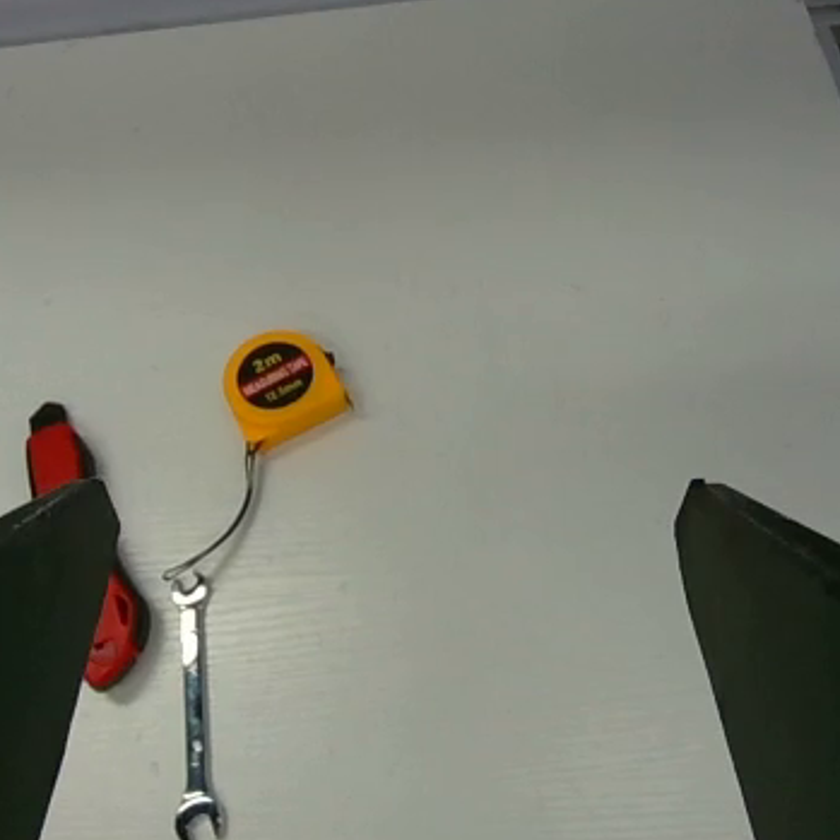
Prompt: Does going left move the gripper away from the wrench located at (193, 720)?
Response: No

Prompt: Is the tape measure located at (282, 386) left or right of the fingertips from this viewpoint?
Response: Left

Prompt: Does moving the gripper forward 9 cm result in the fingertips stopping short of the tape measure located at (282, 386)?
Response: Yes

Prompt: To get the wrench located at (193, 720) to the tape measure located at (282, 386), which way does it have to go in the frame: down or up?
Response: Up

Prompt: Moving 10 cm along the pointing direction, do the gripper's fingertips undershoot the wrench located at (193, 720)?
Response: No

